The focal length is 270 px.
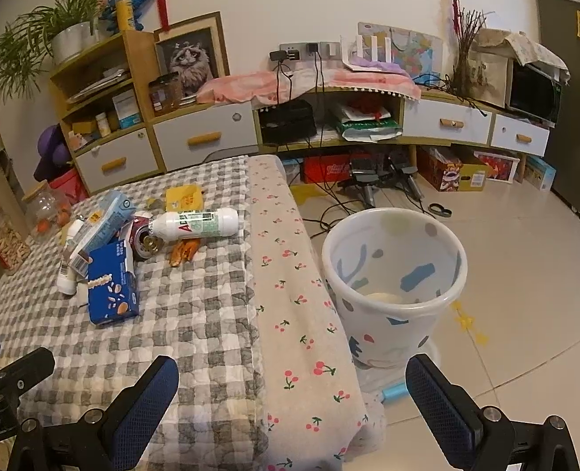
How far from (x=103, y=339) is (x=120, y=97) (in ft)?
3.085

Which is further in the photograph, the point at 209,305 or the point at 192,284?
the point at 192,284

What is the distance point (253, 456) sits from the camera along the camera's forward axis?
0.142 m

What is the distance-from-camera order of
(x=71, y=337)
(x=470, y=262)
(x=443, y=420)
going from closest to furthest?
(x=443, y=420), (x=71, y=337), (x=470, y=262)

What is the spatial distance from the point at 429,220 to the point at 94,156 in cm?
112.9

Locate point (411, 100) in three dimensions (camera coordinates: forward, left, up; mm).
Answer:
(863, -445, 526)

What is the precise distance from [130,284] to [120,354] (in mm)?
78

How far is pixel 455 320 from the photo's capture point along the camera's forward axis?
0.539 meters

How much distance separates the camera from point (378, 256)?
0.427 metres

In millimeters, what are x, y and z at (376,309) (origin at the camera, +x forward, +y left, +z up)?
(256, -87, -72)

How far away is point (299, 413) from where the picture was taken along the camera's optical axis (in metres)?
0.171

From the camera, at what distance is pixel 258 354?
21.1 centimetres

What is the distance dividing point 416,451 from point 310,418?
36.1 centimetres

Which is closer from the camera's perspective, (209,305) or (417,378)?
(417,378)

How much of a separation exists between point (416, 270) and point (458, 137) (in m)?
0.889

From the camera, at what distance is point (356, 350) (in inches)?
14.18

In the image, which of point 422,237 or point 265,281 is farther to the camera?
point 422,237

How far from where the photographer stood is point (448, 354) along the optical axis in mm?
476

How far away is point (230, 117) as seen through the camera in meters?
0.857

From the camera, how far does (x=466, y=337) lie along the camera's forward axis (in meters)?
0.500

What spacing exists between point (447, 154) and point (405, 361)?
988 millimetres

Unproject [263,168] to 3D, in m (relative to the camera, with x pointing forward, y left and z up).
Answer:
(0.534, 0.052, 0.135)

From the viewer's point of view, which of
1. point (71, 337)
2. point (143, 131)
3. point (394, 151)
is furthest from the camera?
point (394, 151)
